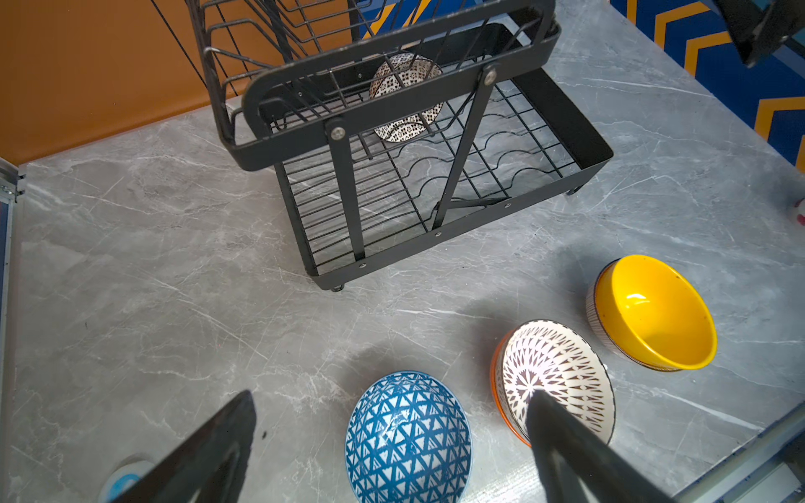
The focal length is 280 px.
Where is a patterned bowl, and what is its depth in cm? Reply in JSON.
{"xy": [409, 441], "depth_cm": 29.6}
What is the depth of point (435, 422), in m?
0.297
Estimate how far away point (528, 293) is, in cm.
36.6
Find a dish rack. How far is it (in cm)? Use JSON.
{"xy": [378, 198], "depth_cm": 41.2}
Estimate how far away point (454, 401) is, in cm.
27.0
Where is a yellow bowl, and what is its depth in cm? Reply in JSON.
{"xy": [655, 318], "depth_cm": 32.0}
